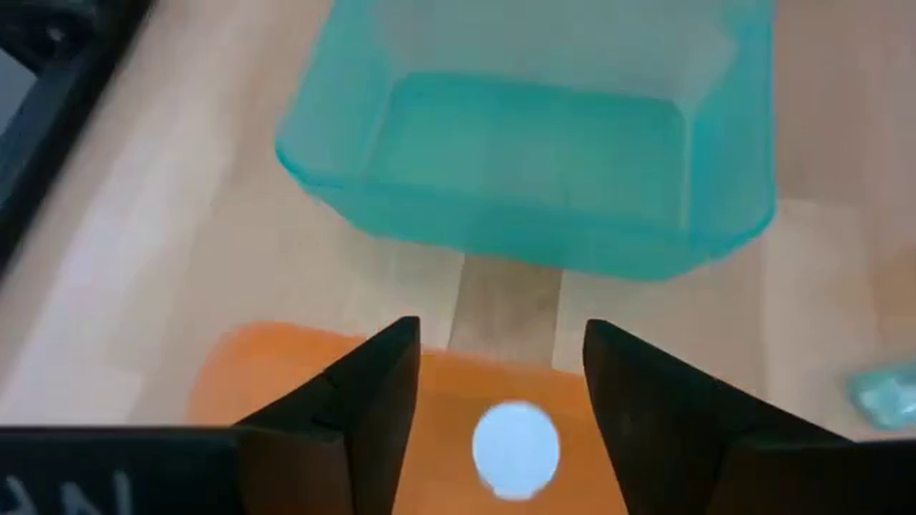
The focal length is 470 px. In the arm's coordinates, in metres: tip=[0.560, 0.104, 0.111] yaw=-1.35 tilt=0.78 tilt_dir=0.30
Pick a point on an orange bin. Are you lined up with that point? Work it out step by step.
Orange bin: at (285, 375)
Where the gripper would land, going straight down: (503, 404)
Gap right in the picture ≈ -0.080 m
Gap up in the picture ≈ 0.004 m
Picture right, in the arm's axes = (cos(yaw), sin(yaw)) = (cos(-1.35), sin(-1.35)) = (0.219, -0.976)
Picture up, in the arm's axes = (-sin(yaw), cos(yaw)) = (0.976, 0.219)
Move = gap right × picture right + gap up × picture up = -0.080 × (0.219, -0.976) + 0.004 × (0.976, 0.219) = (-0.014, 0.079) m
Goal = tip + move = (0.560, 0.104) + (-0.014, 0.079) = (0.546, 0.183) m
Length of the move = √((-0.014)² + 0.079²) = 0.080 m
Lined up (within 0.02 m)? 0.080 ≥ 0.02, so no
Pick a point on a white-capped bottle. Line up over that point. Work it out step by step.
White-capped bottle: at (515, 447)
Where the gripper would land, going straight down: (503, 404)
Gap right in the picture ≈ 0.002 m
Gap up in the picture ≈ -0.021 m
Picture right, in the arm's axes = (cos(yaw), sin(yaw)) = (cos(-1.35), sin(-1.35)) = (0.219, -0.976)
Picture up, in the arm's axes = (-sin(yaw), cos(yaw)) = (0.976, 0.219)
Move = gap right × picture right + gap up × picture up = 0.002 × (0.219, -0.976) + (-0.021) × (0.976, 0.219) = (-0.020, -0.007) m
Goal = tip + move = (0.560, 0.104) + (-0.020, -0.007) = (0.540, 0.097) m
Length of the move = √((-0.020)² + (-0.007)²) = 0.021 m
Lined up already (within 0.02 m)? 0.021 ≥ 0.02, so no
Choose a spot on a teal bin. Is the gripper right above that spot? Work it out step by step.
Teal bin: at (530, 143)
Where the gripper would land, going straight down: (503, 404)
Gap right in the picture ≈ 0.019 m
Gap up in the picture ≈ 0.135 m
Picture right, in the arm's axes = (cos(yaw), sin(yaw)) = (cos(-1.35), sin(-1.35)) = (0.219, -0.976)
Picture up, in the arm's axes = (-sin(yaw), cos(yaw)) = (0.976, 0.219)
Move = gap right × picture right + gap up × picture up = 0.019 × (0.219, -0.976) + 0.135 × (0.976, 0.219) = (0.136, 0.011) m
Goal = tip + move = (0.560, 0.104) + (0.136, 0.011) = (0.696, 0.115) m
Length of the move = √(0.136² + 0.011²) = 0.136 m
Lined up (within 0.02 m)? 0.136 ≥ 0.02, so no
